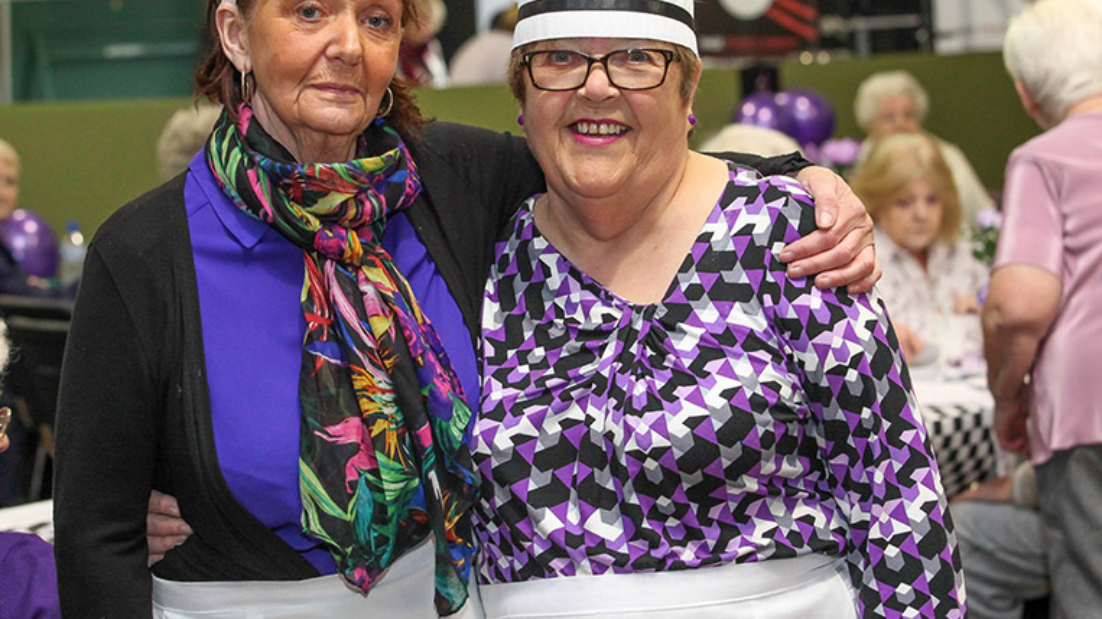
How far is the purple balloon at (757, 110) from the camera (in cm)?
612.9
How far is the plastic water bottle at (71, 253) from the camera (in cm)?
630.1
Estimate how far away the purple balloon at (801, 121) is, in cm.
619.1
